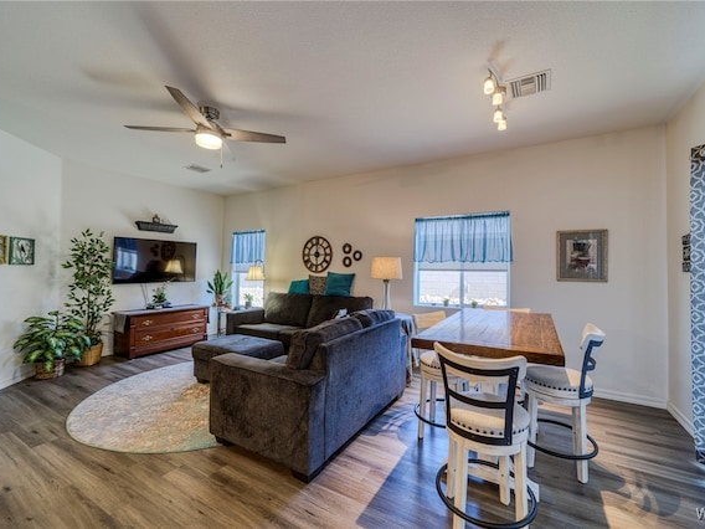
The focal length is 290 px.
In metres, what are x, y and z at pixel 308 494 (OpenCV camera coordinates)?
(-0.27, 1.46, 1.88)

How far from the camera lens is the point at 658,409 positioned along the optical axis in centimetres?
285

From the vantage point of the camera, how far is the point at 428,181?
4337 millimetres

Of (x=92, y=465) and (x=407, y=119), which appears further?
(x=407, y=119)

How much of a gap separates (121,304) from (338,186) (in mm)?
4092

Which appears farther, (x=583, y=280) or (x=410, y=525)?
(x=583, y=280)

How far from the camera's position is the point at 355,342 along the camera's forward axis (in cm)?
232

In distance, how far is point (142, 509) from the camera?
181cm

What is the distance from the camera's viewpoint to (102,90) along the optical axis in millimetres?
2710

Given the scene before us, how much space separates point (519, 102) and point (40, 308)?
20.3 feet

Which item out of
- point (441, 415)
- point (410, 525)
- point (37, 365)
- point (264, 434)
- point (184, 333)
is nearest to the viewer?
point (410, 525)

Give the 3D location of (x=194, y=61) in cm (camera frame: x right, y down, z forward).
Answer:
(-119, -154, 231)

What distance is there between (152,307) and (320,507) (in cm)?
469

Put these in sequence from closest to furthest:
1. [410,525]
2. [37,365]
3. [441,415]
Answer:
[410,525], [441,415], [37,365]

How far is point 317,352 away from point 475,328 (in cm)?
116

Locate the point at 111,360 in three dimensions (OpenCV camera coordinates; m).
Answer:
(-3.58, 1.44, 4.63)

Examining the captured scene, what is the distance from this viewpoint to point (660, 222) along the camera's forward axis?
294cm

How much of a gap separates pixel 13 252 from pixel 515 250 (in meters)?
6.08

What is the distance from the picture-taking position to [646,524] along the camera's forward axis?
1558mm

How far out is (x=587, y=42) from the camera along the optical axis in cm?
194

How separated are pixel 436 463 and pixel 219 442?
5.63ft

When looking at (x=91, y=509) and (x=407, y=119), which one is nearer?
(x=91, y=509)

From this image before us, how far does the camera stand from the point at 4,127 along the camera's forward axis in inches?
137
